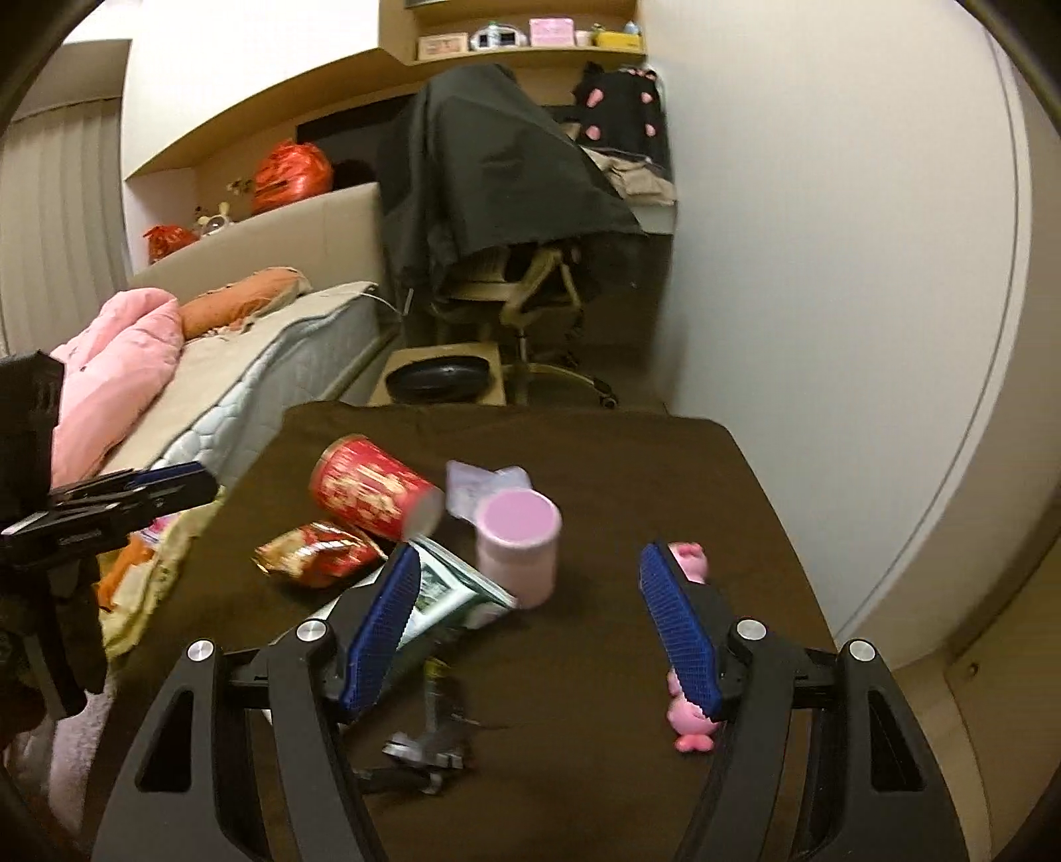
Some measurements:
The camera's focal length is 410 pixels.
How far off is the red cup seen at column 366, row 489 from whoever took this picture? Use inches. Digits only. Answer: 10.8
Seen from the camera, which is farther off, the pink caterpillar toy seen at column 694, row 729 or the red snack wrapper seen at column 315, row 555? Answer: red snack wrapper
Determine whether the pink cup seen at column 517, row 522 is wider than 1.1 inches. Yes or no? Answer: Yes
